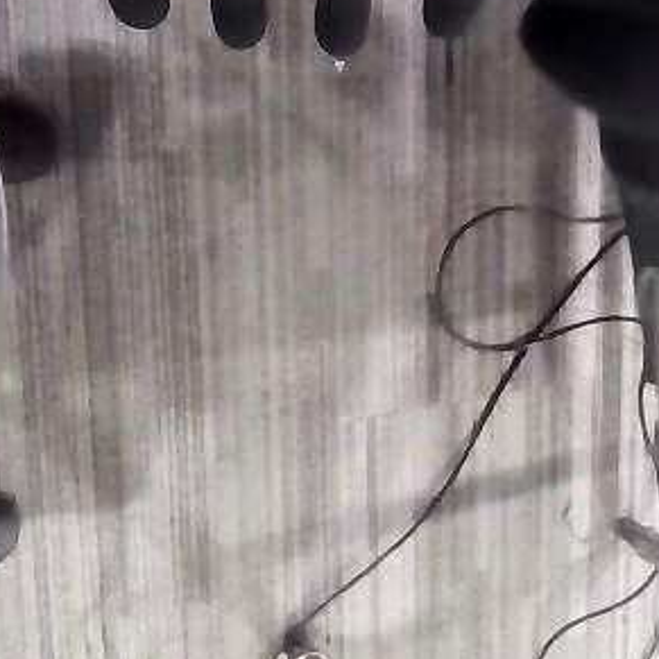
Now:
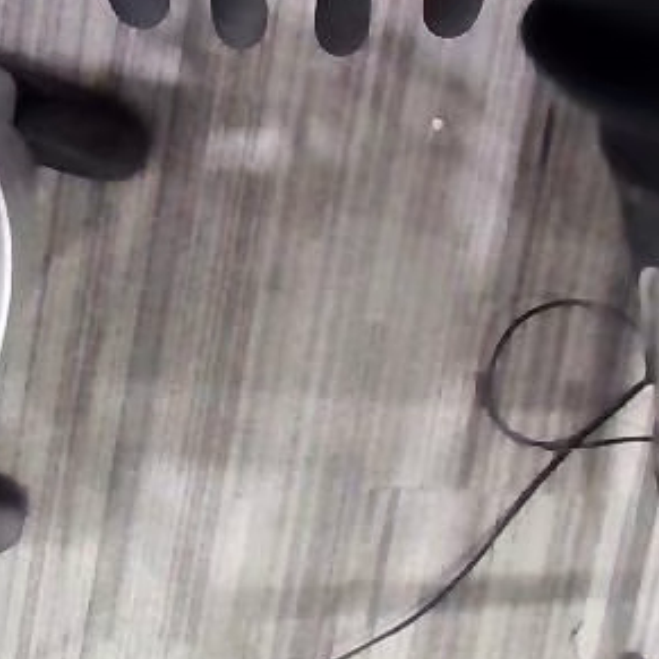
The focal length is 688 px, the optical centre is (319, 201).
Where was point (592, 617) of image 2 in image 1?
[579, 493]
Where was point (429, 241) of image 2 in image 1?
[355, 180]
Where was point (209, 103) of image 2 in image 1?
[107, 91]
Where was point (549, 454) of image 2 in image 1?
[509, 354]
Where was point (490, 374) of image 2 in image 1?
[438, 293]
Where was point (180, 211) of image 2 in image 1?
[102, 203]
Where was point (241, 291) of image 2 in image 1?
[180, 266]
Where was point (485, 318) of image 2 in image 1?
[424, 241]
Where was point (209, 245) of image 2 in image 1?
[139, 229]
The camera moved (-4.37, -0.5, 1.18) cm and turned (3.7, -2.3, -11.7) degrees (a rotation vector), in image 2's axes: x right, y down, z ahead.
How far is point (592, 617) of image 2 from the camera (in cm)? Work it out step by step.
In image 1: (579, 493)
Lens distortion: small
With the camera's turn undone = (579, 493) rotated by (-3.7, 2.3, 11.7) degrees = (547, 604)
Shift in x = 547 - 592 = -45 px
Pixels from centre = 547 - 319 = 228 px
Depth = (focal length * move right - pixels from centre * move ahead) / shift = (688 * (-4.37) - 228 * 1.18) / (-45) = (-3006.56 - 269.04) / (-45) = -3275.6 / (-45) = 72.8 cm
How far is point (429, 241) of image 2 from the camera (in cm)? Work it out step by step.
In image 1: (355, 180)
Lens distortion: small
With the camera's turn undone = (355, 180) rotated by (-3.7, 2.3, 11.7) degrees = (382, 235)
Shift in x = 382 - 429 = -47 px
Pixels from centre = 382 - 319 = 63 px
Depth = (focal length * move right - pixels from centre * move ahead) / shift = (688 * (-4.37) - 63 * 1.18) / (-47) = (-3006.56 - 74.34) / (-47) = -3080.9 / (-47) = 65.6 cm
